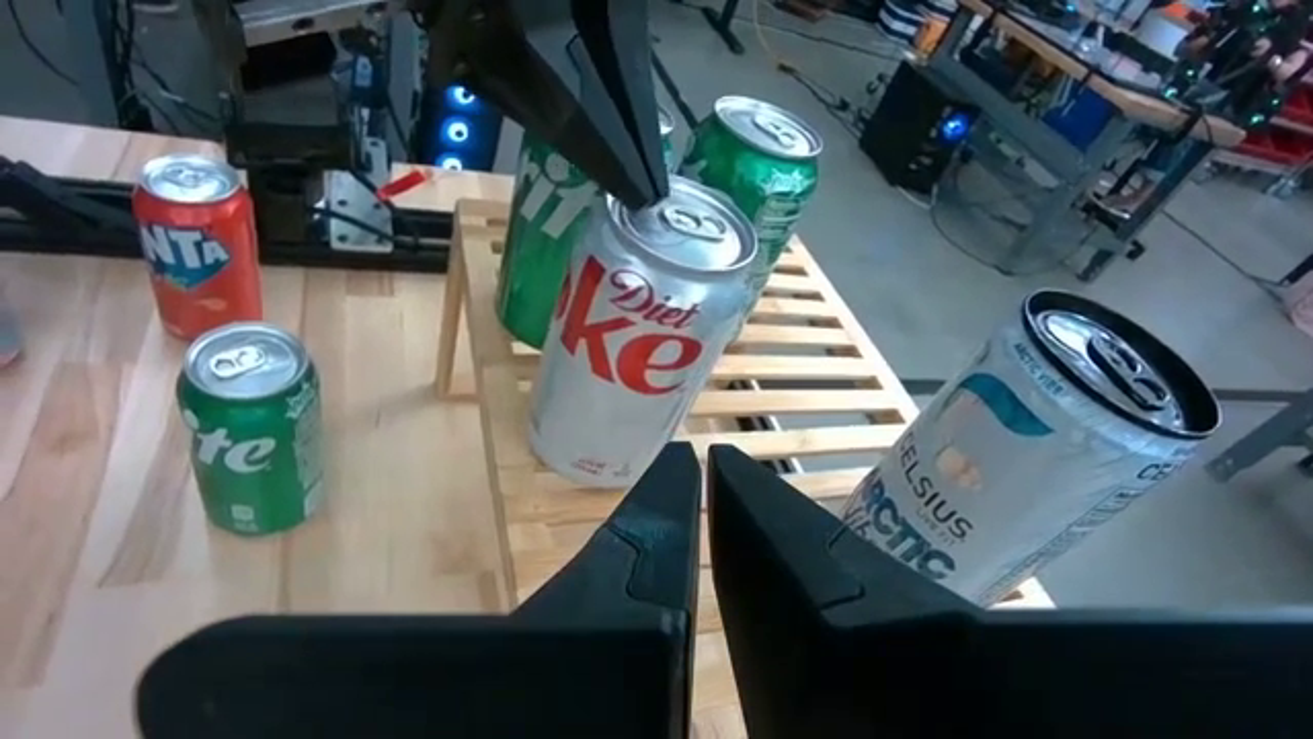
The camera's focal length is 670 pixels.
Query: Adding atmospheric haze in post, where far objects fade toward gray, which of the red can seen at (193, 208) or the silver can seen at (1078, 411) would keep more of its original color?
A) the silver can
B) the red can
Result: A)
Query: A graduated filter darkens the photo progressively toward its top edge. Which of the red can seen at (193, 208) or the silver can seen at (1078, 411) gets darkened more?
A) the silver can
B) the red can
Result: B)
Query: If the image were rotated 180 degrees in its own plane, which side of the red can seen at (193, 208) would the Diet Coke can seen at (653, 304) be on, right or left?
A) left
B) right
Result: A)
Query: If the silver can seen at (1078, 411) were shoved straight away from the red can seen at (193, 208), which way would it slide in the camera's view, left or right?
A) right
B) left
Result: A)
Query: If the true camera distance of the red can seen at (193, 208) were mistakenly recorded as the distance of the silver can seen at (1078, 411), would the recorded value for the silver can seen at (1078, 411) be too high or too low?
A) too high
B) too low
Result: A)
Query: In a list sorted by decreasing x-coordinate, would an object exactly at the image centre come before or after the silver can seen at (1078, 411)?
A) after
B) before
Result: A)
